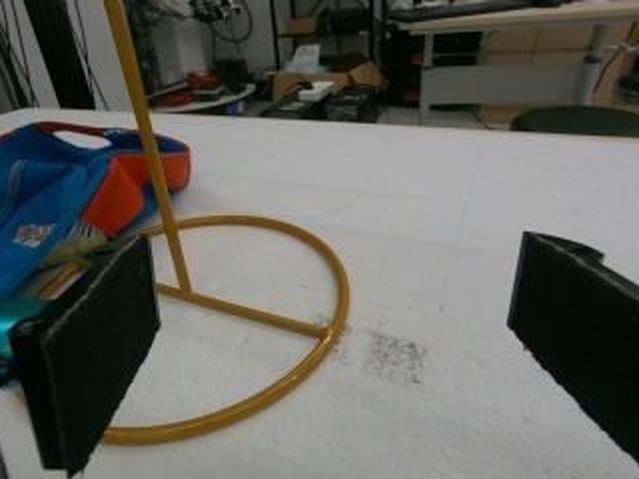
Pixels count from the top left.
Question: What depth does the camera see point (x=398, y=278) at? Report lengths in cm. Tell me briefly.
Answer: From where the picture was taken, point (x=398, y=278) is about 21.9 cm away.

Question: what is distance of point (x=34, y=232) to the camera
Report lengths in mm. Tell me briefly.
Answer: Seen from the camera, point (x=34, y=232) lies at a depth of 262 mm.

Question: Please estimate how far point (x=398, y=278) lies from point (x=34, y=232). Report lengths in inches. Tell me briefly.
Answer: The actual distance between point (x=398, y=278) and point (x=34, y=232) is close to 8.9 in.

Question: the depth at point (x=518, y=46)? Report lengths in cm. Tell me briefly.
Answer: The camera sees point (x=518, y=46) at a depth of 210.5 cm.

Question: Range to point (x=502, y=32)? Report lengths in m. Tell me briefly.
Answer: Point (x=502, y=32) has a depth from the camera of 2.117 m.

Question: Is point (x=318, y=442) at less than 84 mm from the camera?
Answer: Nope.

